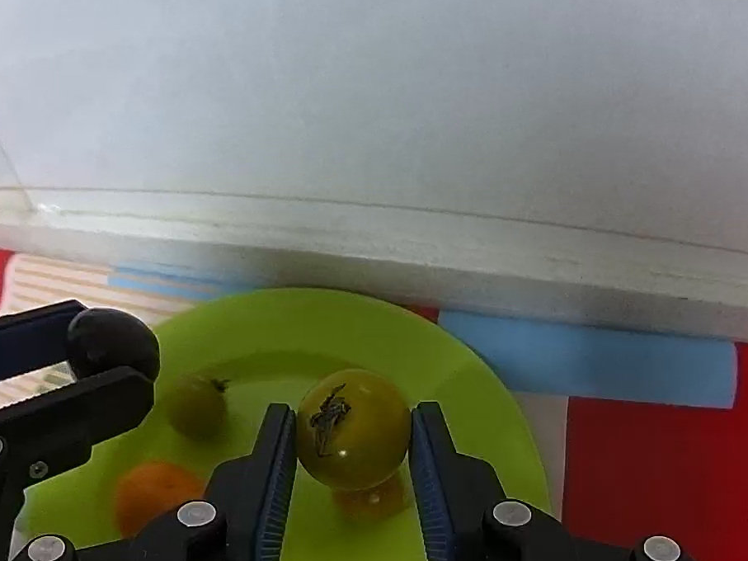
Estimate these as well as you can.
(1) A rope from the camera is just long enough to reach the orange @ (149, 490). Would it reach the brownish-yellow fruit @ (351, 441) too?
Solution: yes
(2) If objects are stored in an array ordered by image column, with index 0 at the left, which gets the last index: the brownish-yellow fruit @ (351, 441) or the green fruit @ (195, 400)?
Solution: the brownish-yellow fruit
(3) To decrease the gap between the orange @ (149, 490) and the brownish-yellow fruit @ (351, 441) by moving only the orange @ (149, 490), do I sweep it right or left in the image?
Solution: right
(4) Stretching a string straight from the camera to each, which of the brownish-yellow fruit @ (351, 441) or the orange @ (149, 490) needs more string?
Solution: the orange
